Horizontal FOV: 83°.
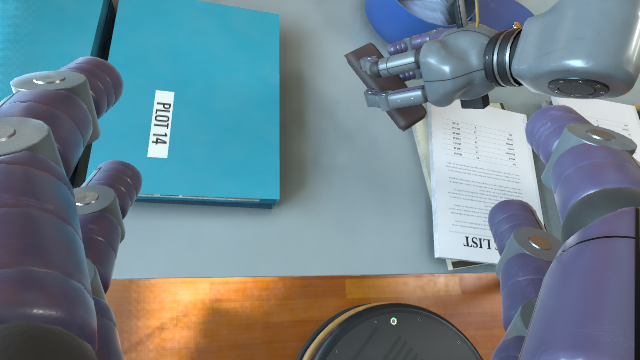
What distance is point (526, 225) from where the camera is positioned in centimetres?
14.5

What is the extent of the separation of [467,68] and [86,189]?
379 mm

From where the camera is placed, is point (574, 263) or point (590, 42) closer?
point (574, 263)

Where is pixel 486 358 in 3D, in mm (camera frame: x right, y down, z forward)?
(607, 650, 1330)

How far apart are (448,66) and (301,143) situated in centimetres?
26.2

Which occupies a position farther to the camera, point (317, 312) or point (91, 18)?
point (317, 312)

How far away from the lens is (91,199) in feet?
0.436

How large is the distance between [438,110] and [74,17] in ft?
1.915

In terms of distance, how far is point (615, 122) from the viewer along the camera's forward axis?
0.739 m

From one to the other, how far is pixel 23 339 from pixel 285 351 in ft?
4.065

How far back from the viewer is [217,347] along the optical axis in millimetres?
1113

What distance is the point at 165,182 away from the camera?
0.467 metres

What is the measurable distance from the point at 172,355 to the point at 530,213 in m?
1.173

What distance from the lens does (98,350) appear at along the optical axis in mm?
87

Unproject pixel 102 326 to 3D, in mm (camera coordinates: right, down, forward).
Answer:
(-56, 38, 94)

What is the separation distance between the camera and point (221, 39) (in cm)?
56.0

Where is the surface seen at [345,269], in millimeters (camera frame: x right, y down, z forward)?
(38, 132, 537)

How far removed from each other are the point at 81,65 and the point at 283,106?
0.483 metres

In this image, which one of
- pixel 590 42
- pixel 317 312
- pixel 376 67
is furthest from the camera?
pixel 317 312

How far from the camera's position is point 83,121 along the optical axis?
10.5 cm

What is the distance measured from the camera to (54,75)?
112 mm

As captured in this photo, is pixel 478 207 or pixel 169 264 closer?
pixel 169 264

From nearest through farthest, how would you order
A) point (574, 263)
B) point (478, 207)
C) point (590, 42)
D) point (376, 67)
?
point (574, 263)
point (590, 42)
point (376, 67)
point (478, 207)
